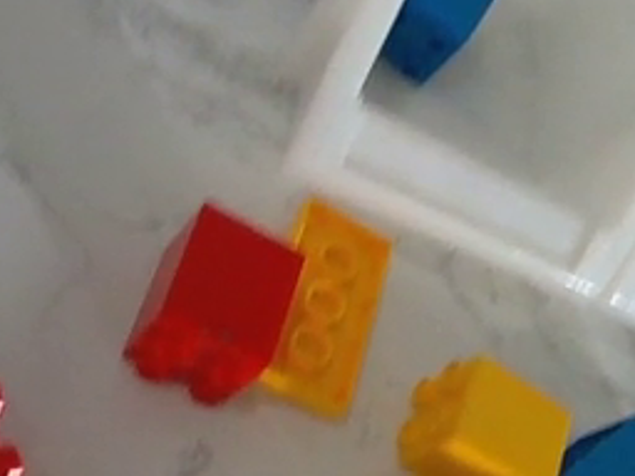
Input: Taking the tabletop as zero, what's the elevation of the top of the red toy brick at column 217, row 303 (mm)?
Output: 32
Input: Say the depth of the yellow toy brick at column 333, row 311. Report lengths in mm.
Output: 297
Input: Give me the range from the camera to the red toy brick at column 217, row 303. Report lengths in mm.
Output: 251
